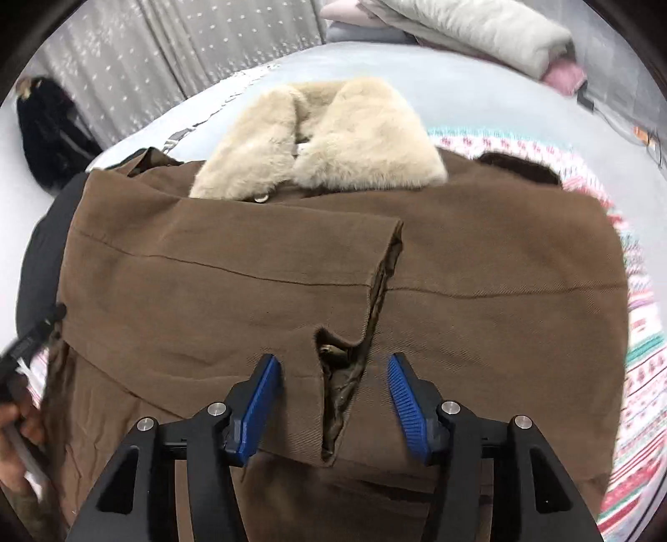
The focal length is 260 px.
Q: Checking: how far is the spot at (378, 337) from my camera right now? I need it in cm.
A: 14.7
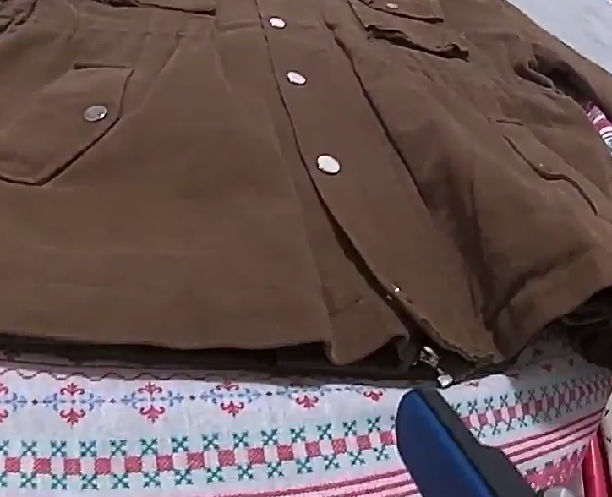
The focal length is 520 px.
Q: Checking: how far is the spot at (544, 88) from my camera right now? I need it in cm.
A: 49.5
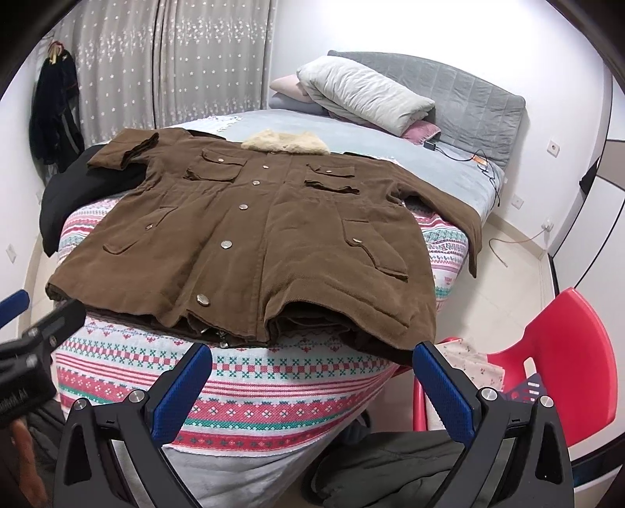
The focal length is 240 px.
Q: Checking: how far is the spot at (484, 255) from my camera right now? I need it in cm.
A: 123.6
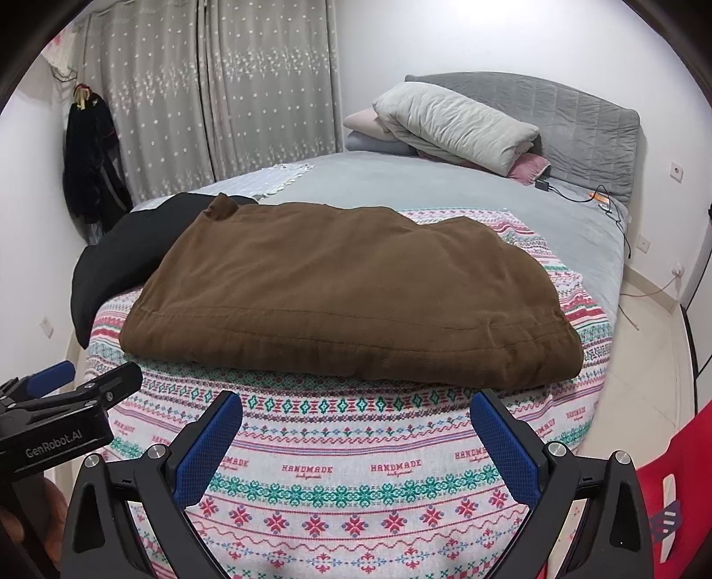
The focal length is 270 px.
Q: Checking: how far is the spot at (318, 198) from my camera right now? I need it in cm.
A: 76.5
